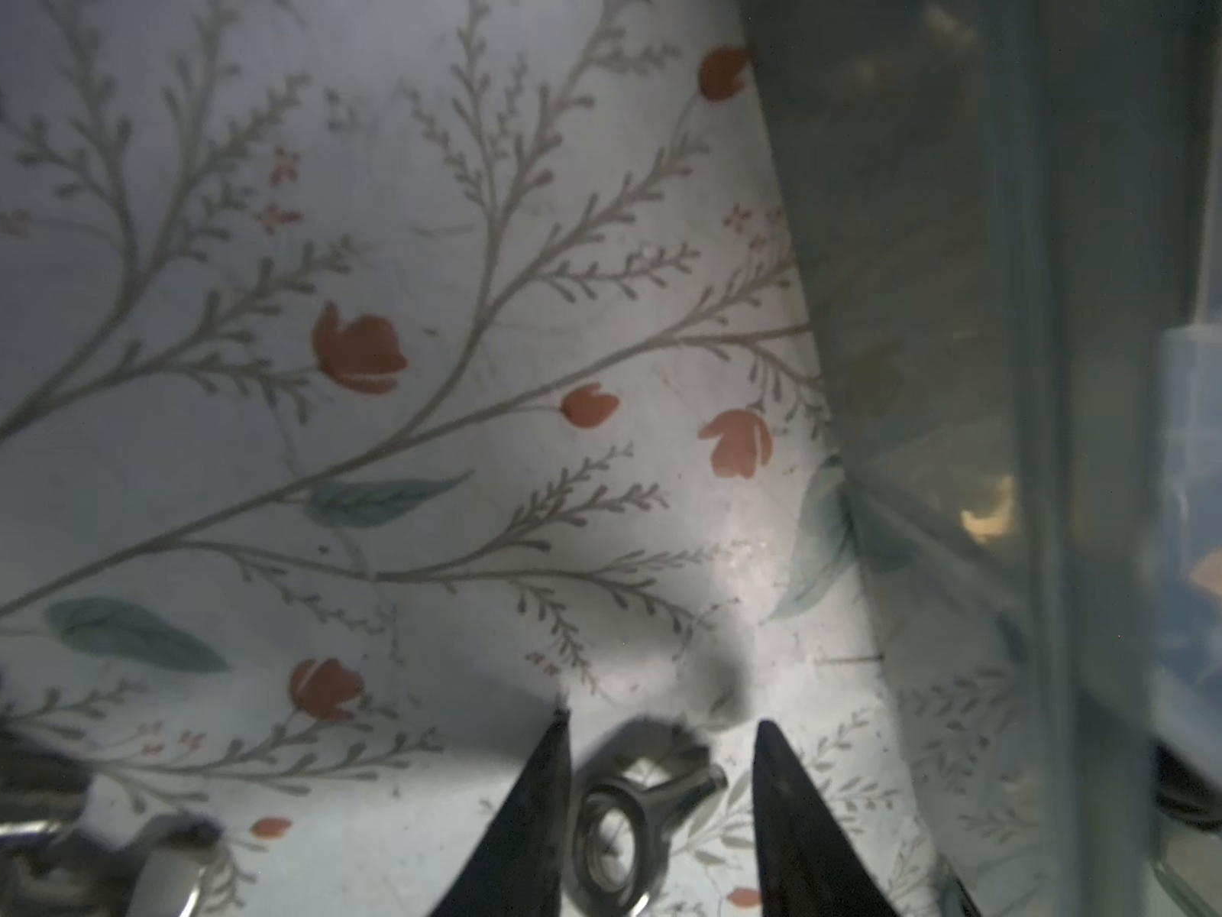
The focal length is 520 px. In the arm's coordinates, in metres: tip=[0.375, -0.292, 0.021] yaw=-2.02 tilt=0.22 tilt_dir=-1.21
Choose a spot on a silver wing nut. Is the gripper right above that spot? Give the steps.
Silver wing nut: pixel (616, 826)
Going straight down, the gripper lands at: (652, 732)
Gap right in the picture ~ -0.007 m
Gap up in the picture ~ -0.022 m
Picture right, in the arm's axes = (cos(yaw), sin(yaw)) = (cos(-2.02), sin(-2.02)) = (-0.434, -0.901)
Picture up, in the arm's axes = (-sin(yaw), cos(yaw)) = (0.901, -0.434)
Move = gap right * picture right + gap up * picture up = -0.007 * (-0.434, -0.901) + (-0.022) * (0.901, -0.434) = (-0.017, 0.016) m
New position = tip + move = (0.375, -0.292) + (-0.017, 0.016) = (0.358, -0.276) m
Length of the move = sqrt((-0.017)**2 + 0.016**2) = 0.023 m
Lined up (within 0.02 m)? 0.023 >= 0.02, so no
